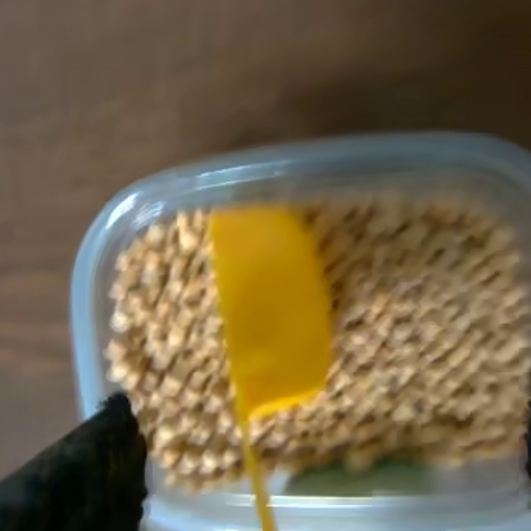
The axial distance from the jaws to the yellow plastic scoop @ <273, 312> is 5.7 cm.
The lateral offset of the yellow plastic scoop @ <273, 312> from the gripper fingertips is 1.4 cm left.
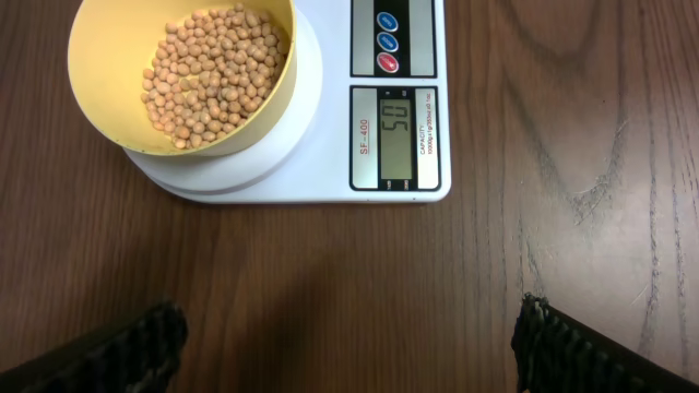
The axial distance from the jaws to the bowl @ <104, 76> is 12.8 cm.
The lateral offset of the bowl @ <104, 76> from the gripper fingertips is 13.4 cm left.
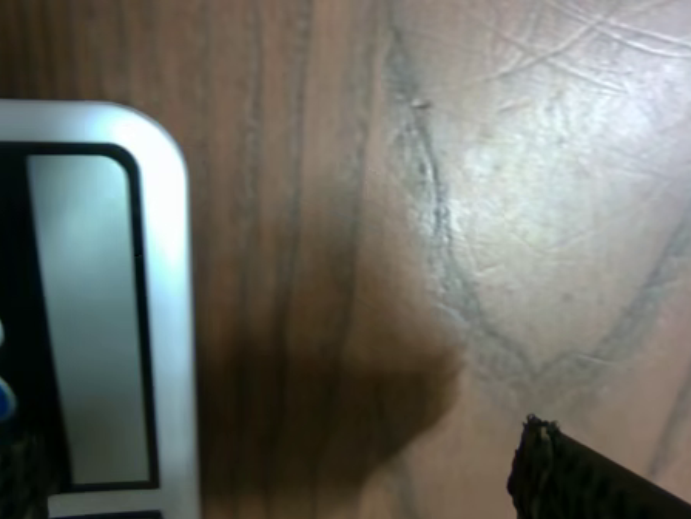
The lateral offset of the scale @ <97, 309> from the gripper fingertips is 3.2 cm left.
